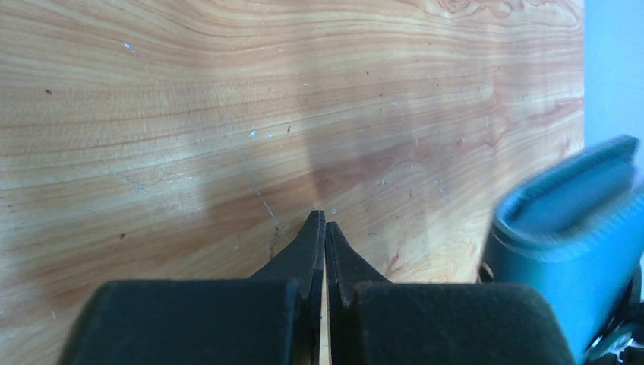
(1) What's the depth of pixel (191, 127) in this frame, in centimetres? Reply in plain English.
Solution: From where the picture was taken, pixel (191, 127) is about 11.4 centimetres away.
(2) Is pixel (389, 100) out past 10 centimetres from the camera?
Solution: Yes
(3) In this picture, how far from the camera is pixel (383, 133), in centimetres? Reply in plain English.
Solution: Pixel (383, 133) appears at a camera distance of 18.3 centimetres.
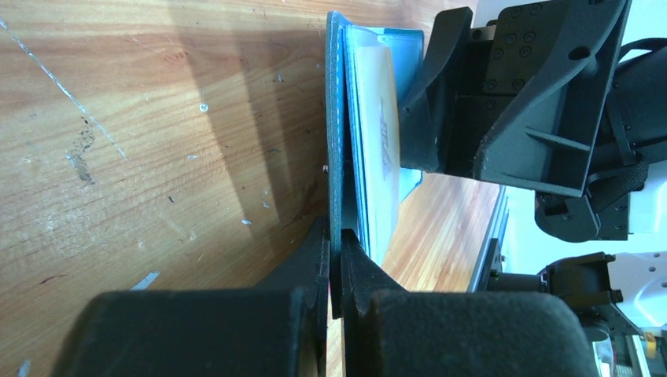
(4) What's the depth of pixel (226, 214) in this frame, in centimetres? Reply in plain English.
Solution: From where the picture was taken, pixel (226, 214) is about 11.2 centimetres away.
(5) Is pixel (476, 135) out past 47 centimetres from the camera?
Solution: No
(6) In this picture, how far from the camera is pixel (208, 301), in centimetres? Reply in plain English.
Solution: Pixel (208, 301) appears at a camera distance of 3.5 centimetres.
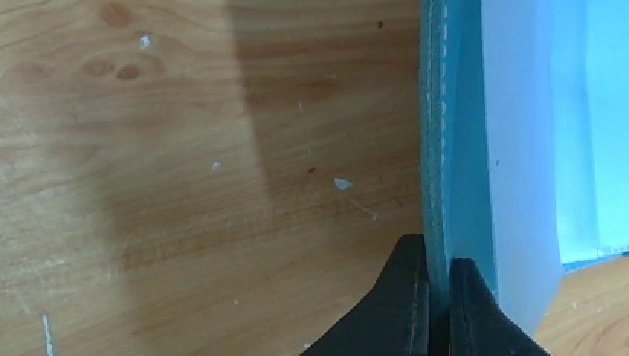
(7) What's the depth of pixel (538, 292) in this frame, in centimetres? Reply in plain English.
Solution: From where the picture was taken, pixel (538, 292) is about 14.6 centimetres away.
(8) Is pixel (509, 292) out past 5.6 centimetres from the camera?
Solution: Yes
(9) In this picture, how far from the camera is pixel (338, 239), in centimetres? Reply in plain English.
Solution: Pixel (338, 239) appears at a camera distance of 15.8 centimetres.
